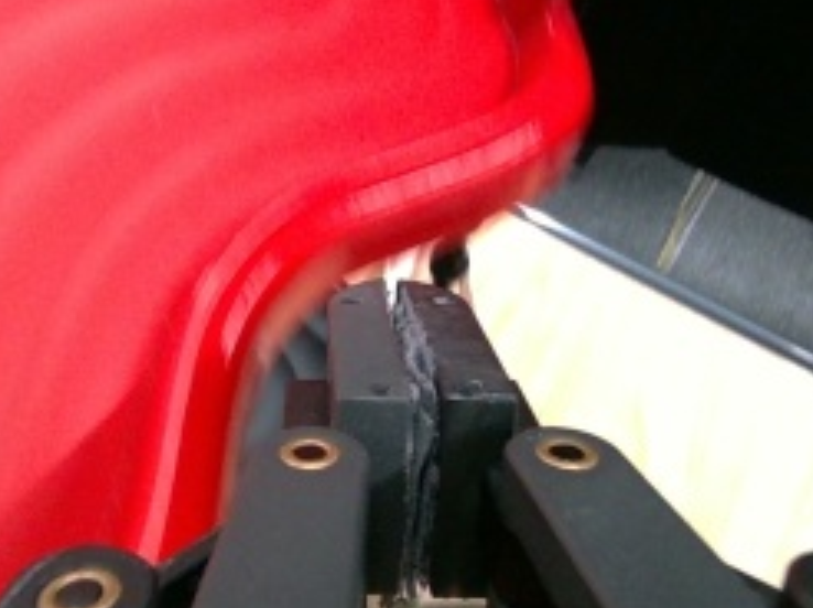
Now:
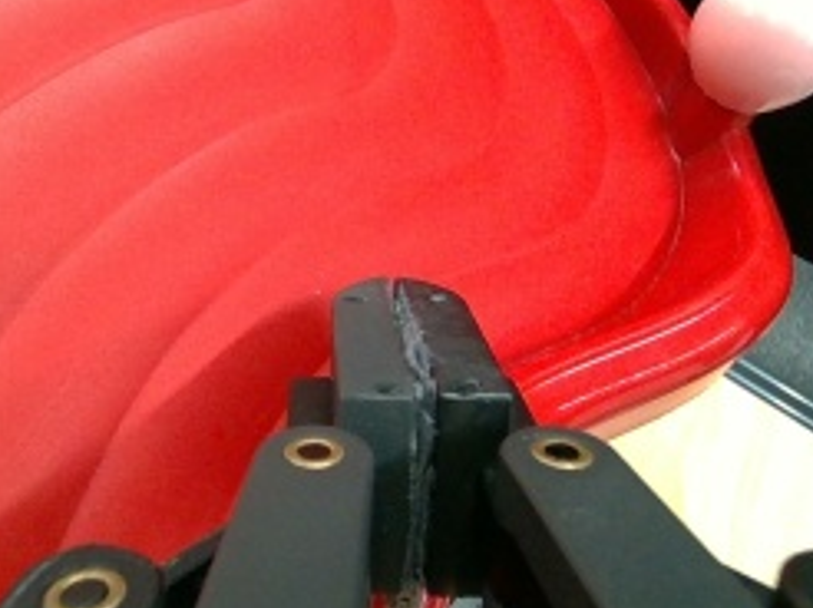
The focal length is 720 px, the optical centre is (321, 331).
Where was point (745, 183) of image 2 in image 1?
[559, 46]
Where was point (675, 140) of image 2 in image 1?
[510, 22]
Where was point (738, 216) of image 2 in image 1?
[550, 70]
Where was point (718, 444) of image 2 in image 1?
[678, 369]
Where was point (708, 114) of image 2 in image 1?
out of view
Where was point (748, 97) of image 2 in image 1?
out of view
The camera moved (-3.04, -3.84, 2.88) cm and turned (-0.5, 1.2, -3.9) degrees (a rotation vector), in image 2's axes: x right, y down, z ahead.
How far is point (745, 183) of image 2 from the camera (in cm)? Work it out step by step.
In image 1: (559, 46)
Lens distortion: small
With the camera's turn undone = (559, 46) rotated by (0.5, -1.2, 3.9) degrees = (562, 57)
Disparity in x = 562 - 745 = -183 px
Pixels from centre = 562 - 321 = 241 px
Depth = (focal length * move right - pixels from centre * move ahead) / disparity = (720 * (-3.04) - 241 * 2.88) / (-183) = (-2188.8 - 694.08) / (-183) = -2882.88 / (-183) = 15.8 cm
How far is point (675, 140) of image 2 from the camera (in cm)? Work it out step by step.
In image 1: (510, 22)
Lens distortion: small
With the camera's turn undone = (510, 22) rotated by (0.5, -1.2, 3.9) degrees = (515, 29)
Disparity in x = 515 - 675 = -160 px
Pixels from centre = 515 - 321 = 194 px
Depth = (focal length * move right - pixels from centre * move ahead) / disparity = (720 * (-3.04) - 194 * 2.88) / (-160) = (-2188.8 - 558.72) / (-160) = -2747.52 / (-160) = 17.2 cm
